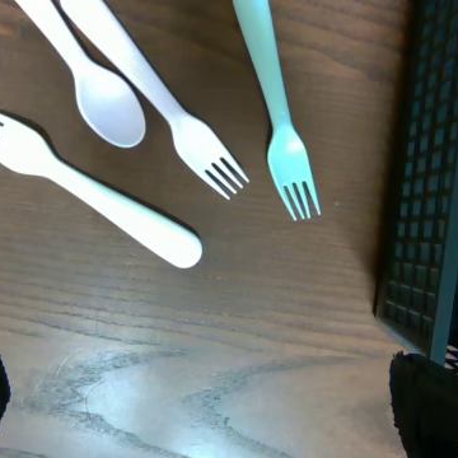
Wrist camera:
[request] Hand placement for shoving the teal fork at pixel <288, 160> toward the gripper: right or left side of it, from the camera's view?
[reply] right
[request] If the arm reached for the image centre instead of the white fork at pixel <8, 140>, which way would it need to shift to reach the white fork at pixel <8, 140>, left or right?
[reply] left
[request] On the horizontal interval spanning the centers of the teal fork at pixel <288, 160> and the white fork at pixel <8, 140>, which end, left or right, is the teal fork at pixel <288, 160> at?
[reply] right
